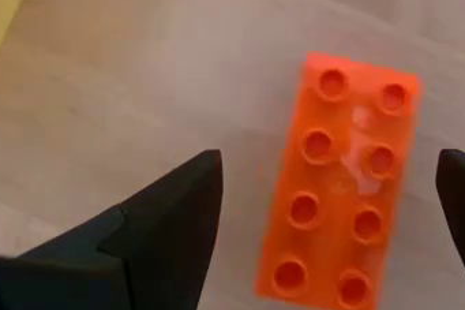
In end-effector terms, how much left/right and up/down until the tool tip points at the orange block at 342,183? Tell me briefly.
3 mm to the right and 2 mm down, roughly.
